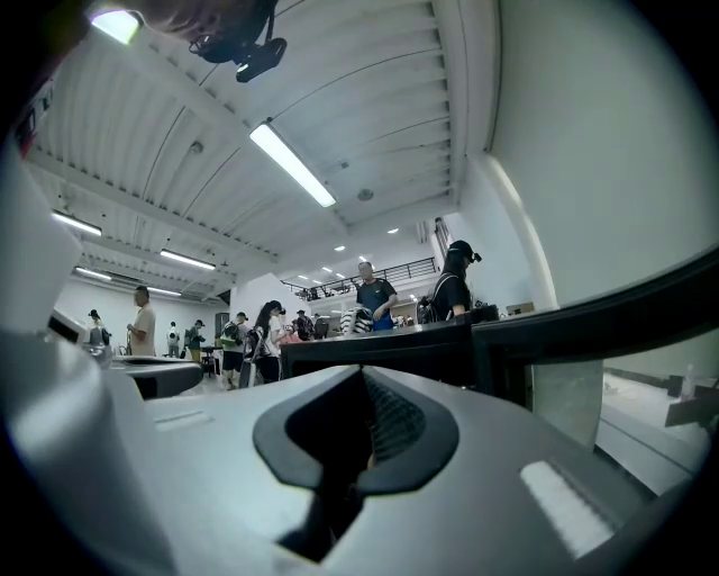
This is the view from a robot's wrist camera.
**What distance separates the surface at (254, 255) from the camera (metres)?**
3.07 m

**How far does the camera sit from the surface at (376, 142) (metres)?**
1.48 m

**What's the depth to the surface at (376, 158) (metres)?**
1.68 m

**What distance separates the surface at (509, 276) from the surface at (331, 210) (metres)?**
2.41 m

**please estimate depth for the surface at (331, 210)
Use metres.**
2.42 m

